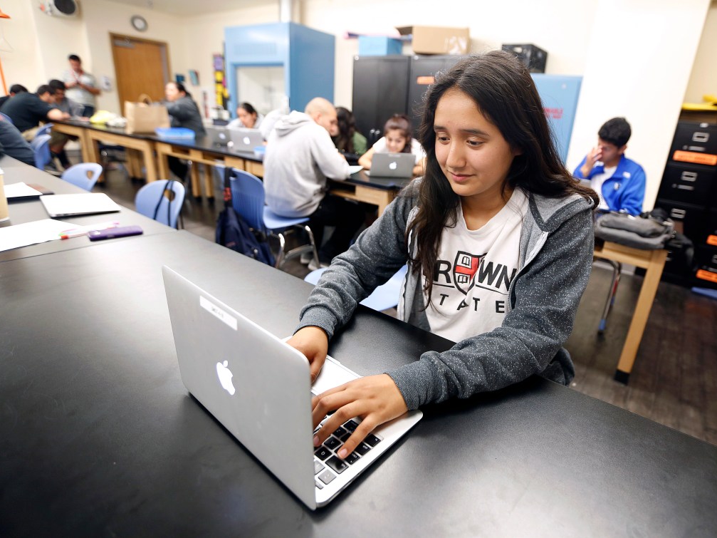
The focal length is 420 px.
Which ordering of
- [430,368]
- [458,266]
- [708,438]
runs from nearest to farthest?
[430,368] → [458,266] → [708,438]

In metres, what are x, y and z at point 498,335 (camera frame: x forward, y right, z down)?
(0.75, 0.25, 0.12)

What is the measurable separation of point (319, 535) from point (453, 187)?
2.16 feet

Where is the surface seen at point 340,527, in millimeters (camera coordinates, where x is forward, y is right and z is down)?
(450, -19, 277)

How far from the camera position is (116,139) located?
4765 mm

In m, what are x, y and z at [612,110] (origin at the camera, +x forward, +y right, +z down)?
(3.35, 2.03, -1.26)

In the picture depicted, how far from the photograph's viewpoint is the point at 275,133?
2.74 metres

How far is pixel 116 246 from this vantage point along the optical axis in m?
1.29

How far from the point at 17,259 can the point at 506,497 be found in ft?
4.44

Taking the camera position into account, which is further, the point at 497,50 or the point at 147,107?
the point at 147,107

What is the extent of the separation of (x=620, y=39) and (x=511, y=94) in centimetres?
332

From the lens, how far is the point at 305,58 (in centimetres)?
580

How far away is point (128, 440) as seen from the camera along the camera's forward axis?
57cm

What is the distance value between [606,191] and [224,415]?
9.61 ft

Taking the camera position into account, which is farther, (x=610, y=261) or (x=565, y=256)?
(x=610, y=261)

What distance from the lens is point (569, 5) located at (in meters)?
4.00

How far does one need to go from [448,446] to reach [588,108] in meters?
3.74

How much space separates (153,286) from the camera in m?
1.04

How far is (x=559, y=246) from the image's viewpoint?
0.81m

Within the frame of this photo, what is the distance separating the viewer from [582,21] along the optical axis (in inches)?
156

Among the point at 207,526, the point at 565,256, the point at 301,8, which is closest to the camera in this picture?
the point at 207,526

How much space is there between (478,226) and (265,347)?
2.26 feet

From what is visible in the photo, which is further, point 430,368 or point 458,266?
point 458,266
